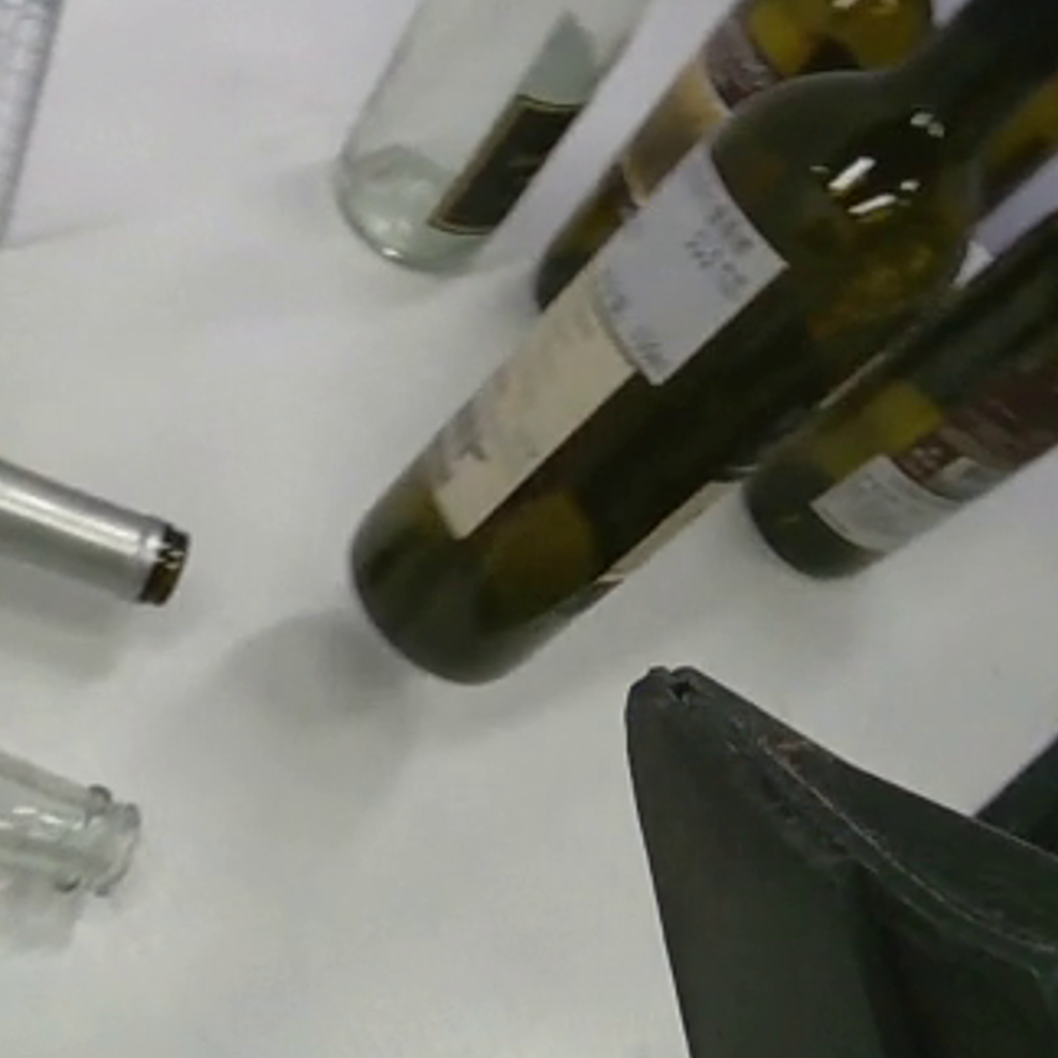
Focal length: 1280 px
I'm wondering how far the wine bottle at <788, 246> is from the label at <687, 262>. -> 27 mm
Teleop here, how wide is the label at <687, 262> so I can set the jaws? -> 44 mm
Out of the labelled bottle at <537, 1> and the wine bottle at <788, 246>, which is closer in? -> the wine bottle
